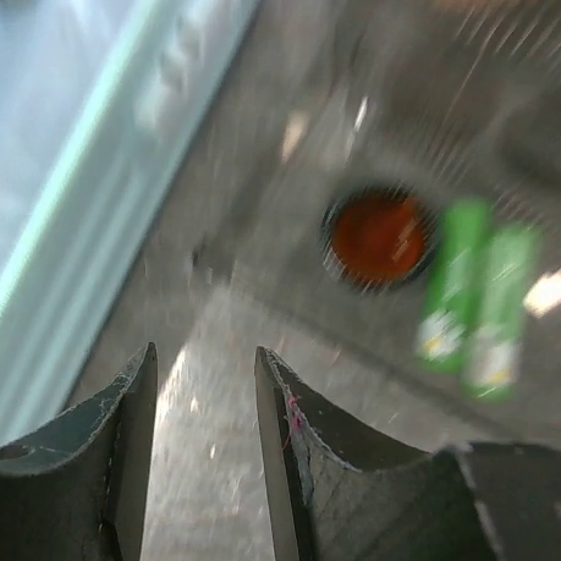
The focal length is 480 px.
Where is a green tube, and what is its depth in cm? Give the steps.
Position in the image: (452, 292)
Edge pixels: (437, 369), (471, 200)
Size in pixels = √((471 − 437)² + (369 − 200)²) = 172 px
True size ≈ 7.0 cm
Distance = focal length × true size / size in pixels = 480 × 7.0 / 172 = 19.5 cm
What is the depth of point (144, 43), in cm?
19.3
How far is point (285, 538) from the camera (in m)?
0.09
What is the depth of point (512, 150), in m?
0.25
